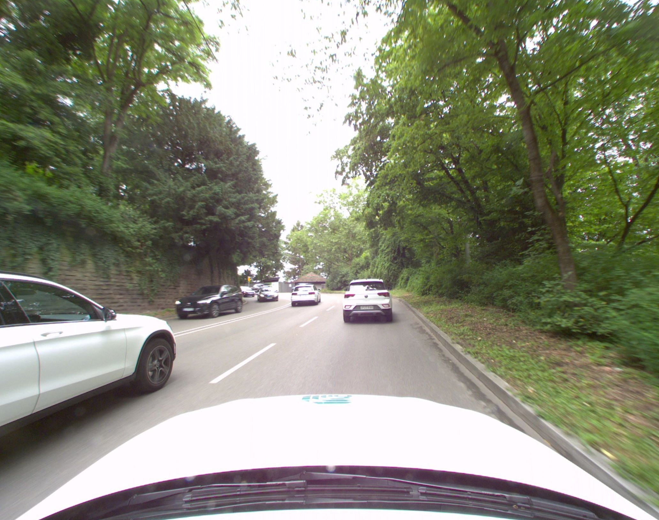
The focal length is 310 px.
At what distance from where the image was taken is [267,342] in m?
7.60

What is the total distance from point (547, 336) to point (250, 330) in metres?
7.73

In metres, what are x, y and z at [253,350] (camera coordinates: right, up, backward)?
(-1.68, -1.97, -6.65)

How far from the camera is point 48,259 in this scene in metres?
10.8

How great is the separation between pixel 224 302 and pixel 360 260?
25176mm

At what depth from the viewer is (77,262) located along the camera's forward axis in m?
11.9

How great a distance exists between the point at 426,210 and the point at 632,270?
16.9m

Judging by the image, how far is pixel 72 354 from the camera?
298 cm

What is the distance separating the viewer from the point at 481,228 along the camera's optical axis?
12698mm

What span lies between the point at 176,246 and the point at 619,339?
1960cm

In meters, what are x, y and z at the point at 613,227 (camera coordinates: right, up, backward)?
(7.59, 0.84, -8.53)

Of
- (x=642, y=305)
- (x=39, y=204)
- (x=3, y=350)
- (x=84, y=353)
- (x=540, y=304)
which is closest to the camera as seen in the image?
(x=3, y=350)

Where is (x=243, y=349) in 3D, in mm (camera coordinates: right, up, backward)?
(-1916, -1993, -6787)

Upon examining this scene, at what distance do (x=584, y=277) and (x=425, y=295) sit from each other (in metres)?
13.6

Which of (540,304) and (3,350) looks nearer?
(3,350)

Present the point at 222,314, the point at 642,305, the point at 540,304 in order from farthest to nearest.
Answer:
the point at 222,314 → the point at 540,304 → the point at 642,305

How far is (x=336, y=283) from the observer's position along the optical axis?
4236 cm

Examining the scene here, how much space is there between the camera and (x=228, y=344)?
758 cm

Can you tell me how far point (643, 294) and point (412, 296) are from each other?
1695cm

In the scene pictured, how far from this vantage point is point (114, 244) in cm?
1395

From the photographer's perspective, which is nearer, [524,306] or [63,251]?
[524,306]

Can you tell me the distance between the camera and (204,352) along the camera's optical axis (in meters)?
6.67

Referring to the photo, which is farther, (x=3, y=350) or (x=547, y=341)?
(x=547, y=341)
